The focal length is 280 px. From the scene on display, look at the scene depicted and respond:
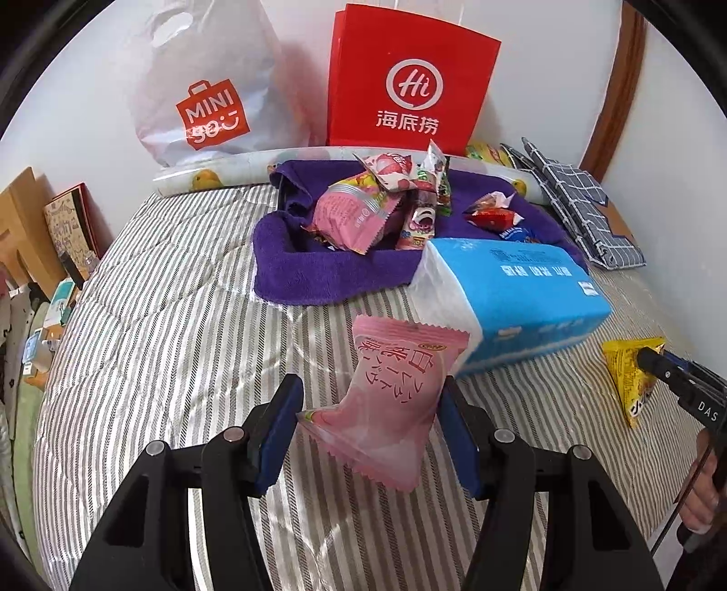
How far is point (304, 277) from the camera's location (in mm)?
190

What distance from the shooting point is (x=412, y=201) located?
0.814 feet

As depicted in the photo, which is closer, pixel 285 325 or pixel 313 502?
pixel 313 502

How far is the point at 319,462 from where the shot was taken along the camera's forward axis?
132 millimetres

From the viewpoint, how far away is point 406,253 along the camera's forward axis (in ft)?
0.670

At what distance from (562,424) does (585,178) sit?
60.2cm

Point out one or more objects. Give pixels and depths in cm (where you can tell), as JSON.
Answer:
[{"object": "red paper bag", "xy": [409, 82], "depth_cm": 29.9}, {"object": "blue tissue pack", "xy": [523, 296], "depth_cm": 15.5}, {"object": "white plastic bag", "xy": [205, 100], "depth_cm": 23.5}, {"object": "yellow packet", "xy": [629, 368]}, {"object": "pink snack packet", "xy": [394, 403], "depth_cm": 9.6}, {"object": "purple towel", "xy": [314, 268], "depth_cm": 18.7}]

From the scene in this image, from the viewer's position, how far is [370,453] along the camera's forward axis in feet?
0.304

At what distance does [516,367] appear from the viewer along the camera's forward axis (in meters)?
0.190

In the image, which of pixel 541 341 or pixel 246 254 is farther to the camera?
pixel 246 254

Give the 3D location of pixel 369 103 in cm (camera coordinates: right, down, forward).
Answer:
(-0.1, -29.5, 32.4)

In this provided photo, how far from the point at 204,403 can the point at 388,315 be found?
5.66 inches

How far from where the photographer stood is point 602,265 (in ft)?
1.039

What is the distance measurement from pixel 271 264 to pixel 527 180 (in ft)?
1.517

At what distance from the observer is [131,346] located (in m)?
0.156

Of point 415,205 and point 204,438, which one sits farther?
point 415,205

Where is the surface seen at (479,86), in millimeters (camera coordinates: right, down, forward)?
(165, -336, 299)

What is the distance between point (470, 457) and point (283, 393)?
0.233 ft
